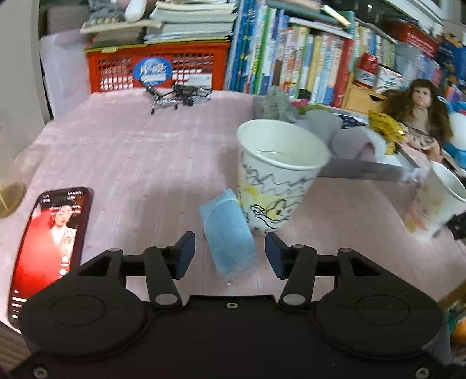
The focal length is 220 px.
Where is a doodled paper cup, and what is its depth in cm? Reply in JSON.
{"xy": [278, 178], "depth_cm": 15.1}
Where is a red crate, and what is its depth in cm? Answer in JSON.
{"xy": [157, 67], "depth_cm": 47.4}
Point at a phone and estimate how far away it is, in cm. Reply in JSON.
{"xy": [52, 242], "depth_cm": 14.8}
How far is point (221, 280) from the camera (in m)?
0.164
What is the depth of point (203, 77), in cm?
50.0
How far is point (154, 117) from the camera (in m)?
0.383
